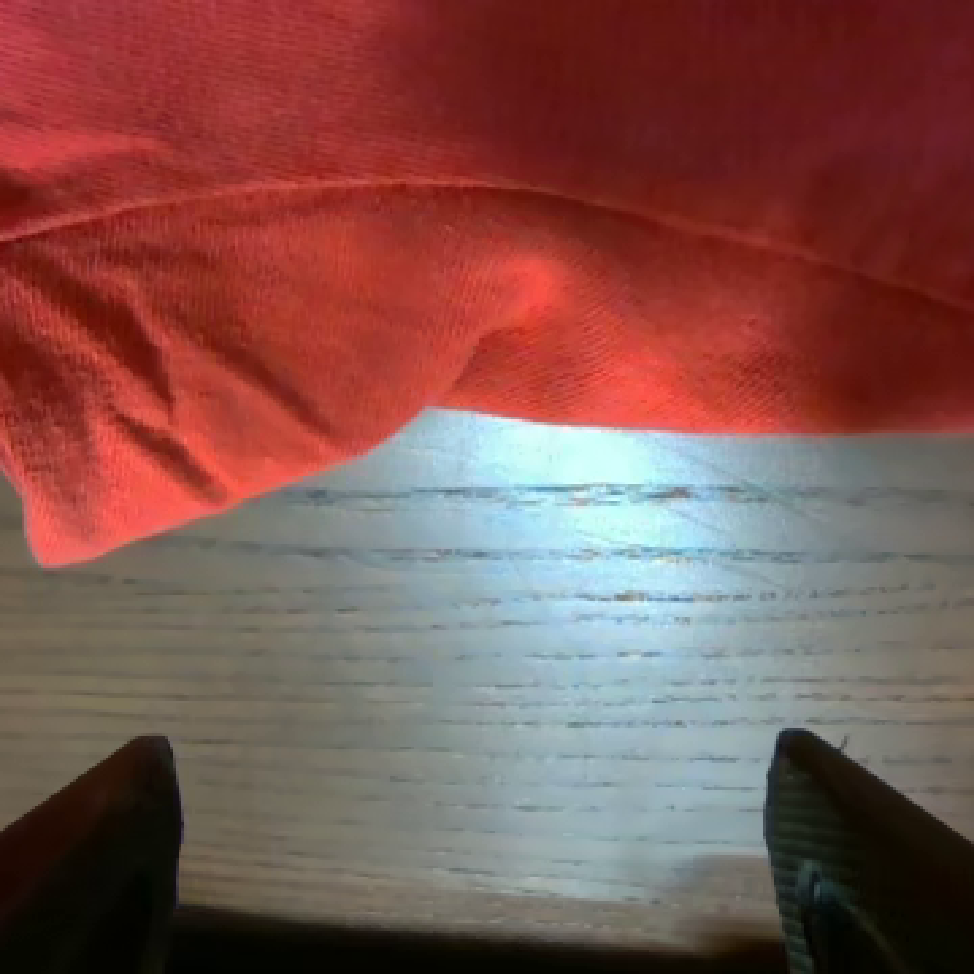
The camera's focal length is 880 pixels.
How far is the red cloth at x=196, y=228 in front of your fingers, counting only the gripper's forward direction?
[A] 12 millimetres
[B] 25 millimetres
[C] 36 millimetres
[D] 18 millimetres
[C]
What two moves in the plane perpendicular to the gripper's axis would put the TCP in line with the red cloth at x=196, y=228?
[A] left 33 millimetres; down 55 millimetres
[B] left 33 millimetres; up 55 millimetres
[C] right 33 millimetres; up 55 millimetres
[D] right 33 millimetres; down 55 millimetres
[B]
